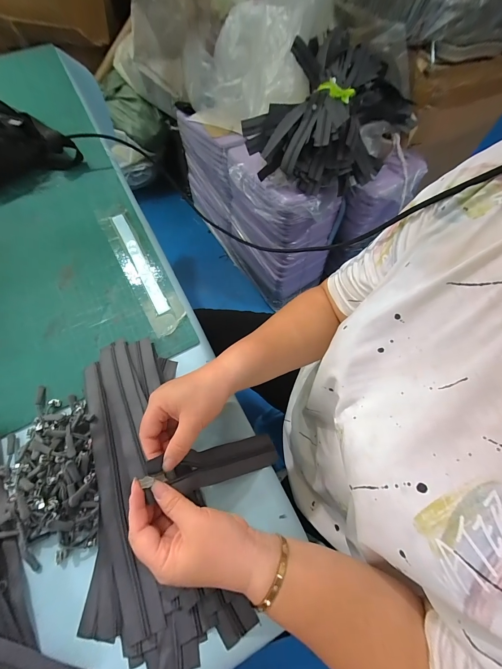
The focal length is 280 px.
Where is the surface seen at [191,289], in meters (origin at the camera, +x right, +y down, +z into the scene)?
(-0.266, -0.204, 1.256)

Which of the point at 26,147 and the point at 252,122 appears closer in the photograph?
the point at 26,147

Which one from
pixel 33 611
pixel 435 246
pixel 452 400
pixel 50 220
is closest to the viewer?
pixel 452 400

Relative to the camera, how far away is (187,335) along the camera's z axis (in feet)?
1.340

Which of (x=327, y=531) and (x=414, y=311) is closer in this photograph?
(x=414, y=311)

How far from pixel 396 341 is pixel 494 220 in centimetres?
11.1

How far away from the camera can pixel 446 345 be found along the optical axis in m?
0.220

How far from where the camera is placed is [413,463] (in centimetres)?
21.3

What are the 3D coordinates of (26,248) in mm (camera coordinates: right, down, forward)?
(-374, -143, 466)

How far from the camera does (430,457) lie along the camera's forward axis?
208mm

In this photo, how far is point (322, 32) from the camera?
832mm

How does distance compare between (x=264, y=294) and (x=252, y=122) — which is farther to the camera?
(x=264, y=294)

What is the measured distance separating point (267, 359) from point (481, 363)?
0.200m

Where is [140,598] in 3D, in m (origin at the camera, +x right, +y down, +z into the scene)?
(-0.113, 0.271, 0.288)

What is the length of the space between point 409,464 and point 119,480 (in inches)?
11.77

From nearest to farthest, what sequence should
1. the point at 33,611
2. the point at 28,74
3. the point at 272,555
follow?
the point at 272,555 < the point at 33,611 < the point at 28,74

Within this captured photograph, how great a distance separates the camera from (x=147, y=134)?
1.256 meters

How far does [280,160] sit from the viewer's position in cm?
82.1

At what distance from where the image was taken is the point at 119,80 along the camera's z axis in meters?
1.226

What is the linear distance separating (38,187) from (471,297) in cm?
67.3

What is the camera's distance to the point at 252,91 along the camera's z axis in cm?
77.4

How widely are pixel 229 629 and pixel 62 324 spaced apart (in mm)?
424
